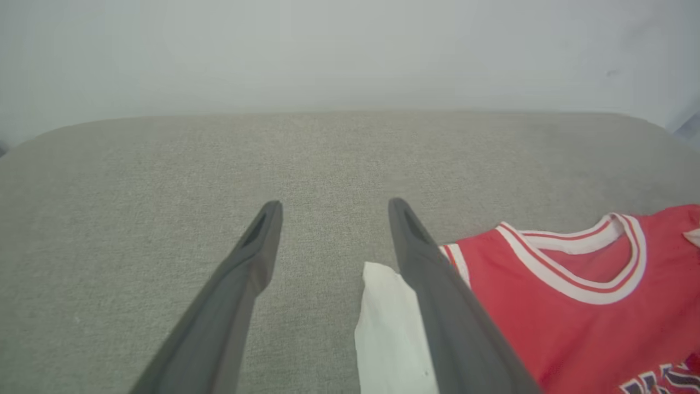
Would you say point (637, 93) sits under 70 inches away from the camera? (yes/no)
Yes

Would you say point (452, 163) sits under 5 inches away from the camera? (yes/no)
No

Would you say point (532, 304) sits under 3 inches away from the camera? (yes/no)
No

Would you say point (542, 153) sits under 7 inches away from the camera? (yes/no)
No

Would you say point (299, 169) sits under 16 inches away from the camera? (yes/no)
Yes

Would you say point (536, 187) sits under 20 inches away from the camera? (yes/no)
Yes

